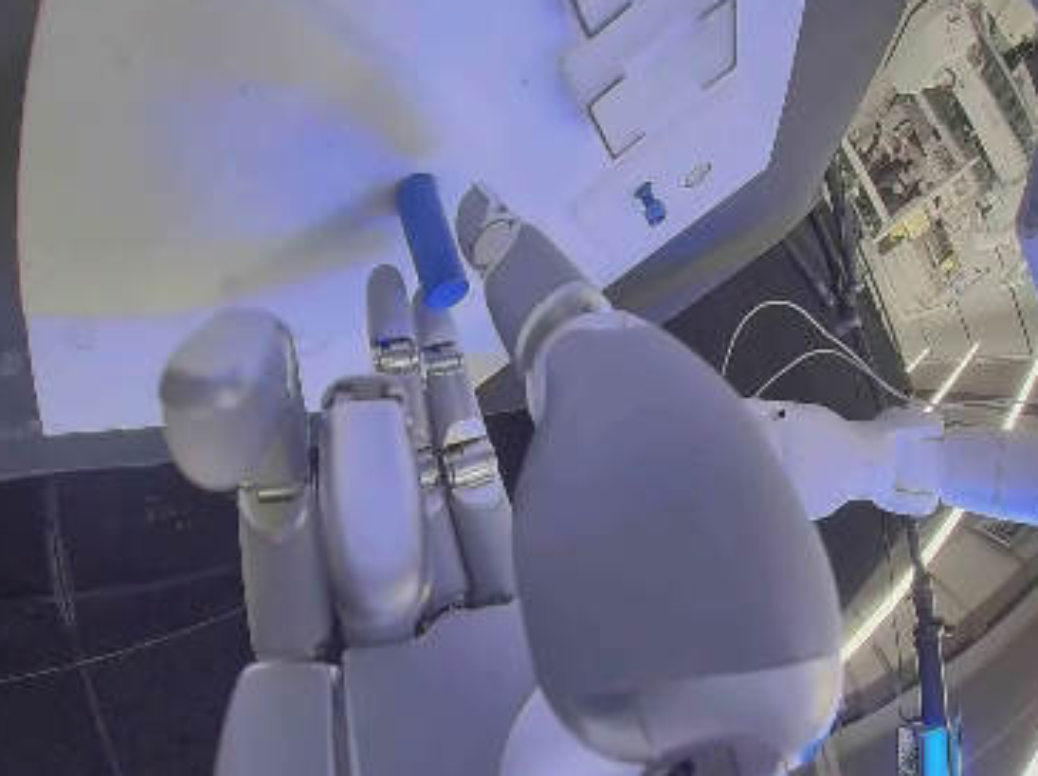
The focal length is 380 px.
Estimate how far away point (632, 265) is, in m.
0.344
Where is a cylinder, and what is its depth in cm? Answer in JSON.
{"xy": [433, 248], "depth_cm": 12.0}
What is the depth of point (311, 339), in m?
0.188
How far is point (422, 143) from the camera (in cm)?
12.7
